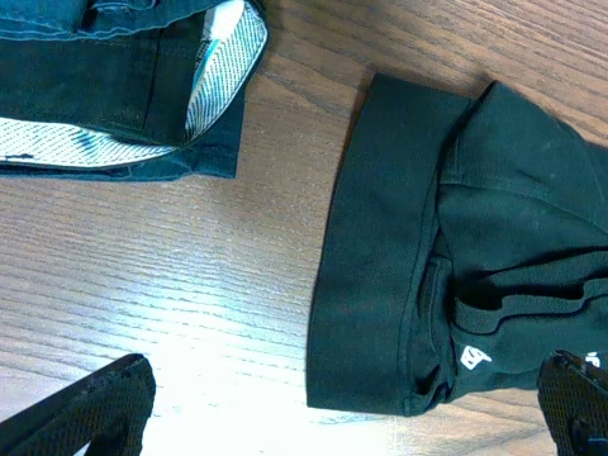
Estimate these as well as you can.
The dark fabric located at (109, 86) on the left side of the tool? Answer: Yes
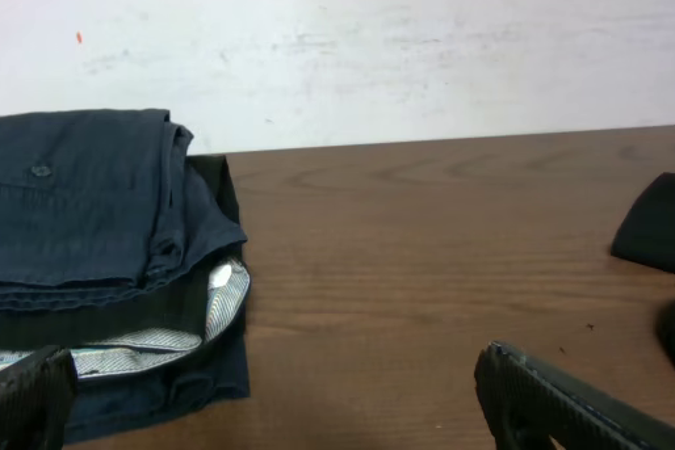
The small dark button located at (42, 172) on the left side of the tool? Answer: Yes
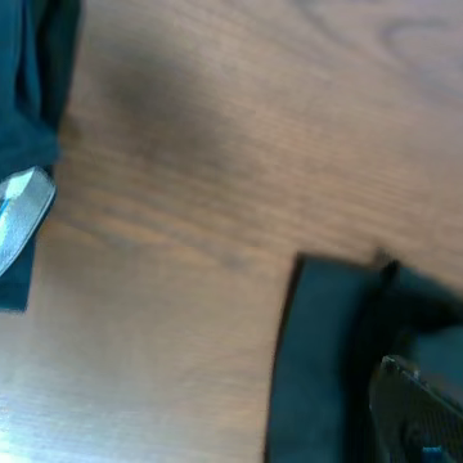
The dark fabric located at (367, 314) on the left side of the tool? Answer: No
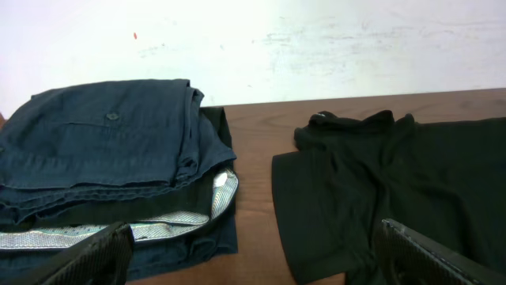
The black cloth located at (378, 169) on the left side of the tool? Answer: No
